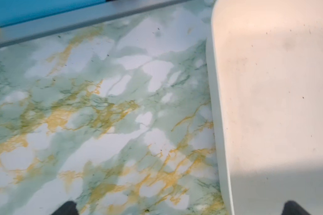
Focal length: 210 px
1. How far away along the pointing direction is the metal strip at (60, 18) from the gripper fingertips?
1: 143 millimeters
2: 231 millimeters
2
2. How much do the fingers need to go left or right to get in line with the metal strip at (60, 18)?
1: 154 millimeters left
2: 154 millimeters right
1
